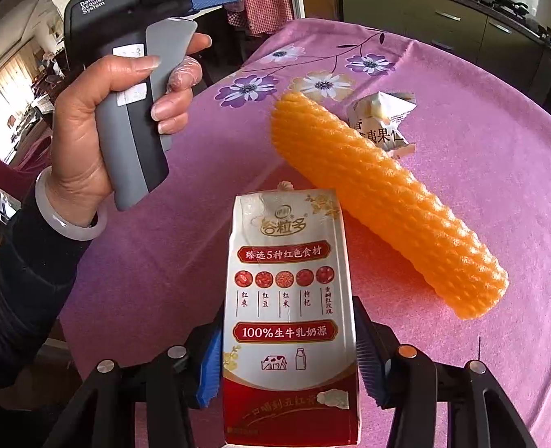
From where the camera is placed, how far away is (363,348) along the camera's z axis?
83 mm

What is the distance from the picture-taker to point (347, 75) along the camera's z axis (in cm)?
24.1

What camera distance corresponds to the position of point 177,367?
68 millimetres

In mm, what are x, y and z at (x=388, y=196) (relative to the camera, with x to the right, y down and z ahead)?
(46, -12, 96)

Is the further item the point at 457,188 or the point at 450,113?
the point at 450,113

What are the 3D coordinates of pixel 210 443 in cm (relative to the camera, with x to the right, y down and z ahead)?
(-3.9, 12.1, 9.7)

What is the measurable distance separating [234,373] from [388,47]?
0.390m

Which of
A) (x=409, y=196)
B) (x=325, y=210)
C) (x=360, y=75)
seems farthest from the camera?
(x=360, y=75)

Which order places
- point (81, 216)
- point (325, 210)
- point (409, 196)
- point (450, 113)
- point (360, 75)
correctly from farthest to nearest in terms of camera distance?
1. point (360, 75)
2. point (450, 113)
3. point (81, 216)
4. point (325, 210)
5. point (409, 196)

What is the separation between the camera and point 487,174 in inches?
5.87

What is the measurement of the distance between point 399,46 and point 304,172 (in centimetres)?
29.5

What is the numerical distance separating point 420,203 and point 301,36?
0.377m

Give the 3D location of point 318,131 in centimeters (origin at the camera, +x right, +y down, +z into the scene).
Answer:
(1.9, -4.2, 10.7)

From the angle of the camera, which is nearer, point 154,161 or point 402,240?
point 402,240

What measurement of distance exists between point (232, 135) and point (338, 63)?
0.579ft

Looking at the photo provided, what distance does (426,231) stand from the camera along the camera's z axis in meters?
0.089

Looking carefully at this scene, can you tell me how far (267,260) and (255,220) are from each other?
21 mm

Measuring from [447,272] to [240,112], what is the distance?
22.1 centimetres

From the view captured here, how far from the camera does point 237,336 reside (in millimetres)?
90

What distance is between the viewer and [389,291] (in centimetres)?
12.4

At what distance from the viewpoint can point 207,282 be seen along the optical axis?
0.147 meters

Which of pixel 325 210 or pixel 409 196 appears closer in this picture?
pixel 409 196

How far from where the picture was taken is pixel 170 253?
0.162 m
